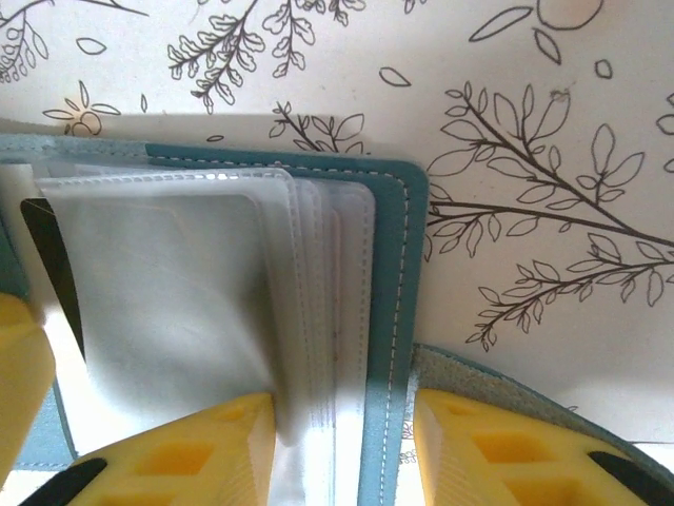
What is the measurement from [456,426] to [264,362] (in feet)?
0.135

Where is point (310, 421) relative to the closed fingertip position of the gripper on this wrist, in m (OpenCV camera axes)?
(-0.008, 0.004, 0.002)

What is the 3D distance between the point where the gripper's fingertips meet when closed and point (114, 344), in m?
0.056

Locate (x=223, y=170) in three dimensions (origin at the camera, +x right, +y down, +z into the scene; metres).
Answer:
(-0.022, -0.015, 0.077)

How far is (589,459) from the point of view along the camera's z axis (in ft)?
0.199

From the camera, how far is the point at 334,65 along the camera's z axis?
72mm

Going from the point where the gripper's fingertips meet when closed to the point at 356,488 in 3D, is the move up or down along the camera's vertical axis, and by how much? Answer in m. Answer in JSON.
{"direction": "down", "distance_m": 0.026}

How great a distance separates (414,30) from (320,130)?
0.076ft

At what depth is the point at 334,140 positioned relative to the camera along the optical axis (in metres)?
0.078

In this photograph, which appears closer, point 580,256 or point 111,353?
point 580,256

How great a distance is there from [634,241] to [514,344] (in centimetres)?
2.9

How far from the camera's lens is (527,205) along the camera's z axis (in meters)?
0.074

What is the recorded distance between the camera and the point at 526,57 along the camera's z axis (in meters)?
0.065

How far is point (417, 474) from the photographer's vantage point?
10.7 centimetres

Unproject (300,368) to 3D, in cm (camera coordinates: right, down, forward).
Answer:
(-0.9, 2.5, 8.9)

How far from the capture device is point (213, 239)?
0.080 metres

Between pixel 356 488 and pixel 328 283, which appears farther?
pixel 356 488

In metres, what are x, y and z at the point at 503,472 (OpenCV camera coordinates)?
(0.023, 0.032, 0.058)

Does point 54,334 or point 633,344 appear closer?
point 633,344

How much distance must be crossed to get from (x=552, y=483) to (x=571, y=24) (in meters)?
0.067

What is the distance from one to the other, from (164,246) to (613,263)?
0.280 feet

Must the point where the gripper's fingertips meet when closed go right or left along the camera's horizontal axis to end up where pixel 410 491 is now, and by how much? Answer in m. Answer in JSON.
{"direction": "right", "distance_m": 0.018}

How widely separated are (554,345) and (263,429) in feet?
0.201

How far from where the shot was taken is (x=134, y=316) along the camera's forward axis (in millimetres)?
90

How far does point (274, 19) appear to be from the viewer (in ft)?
0.234
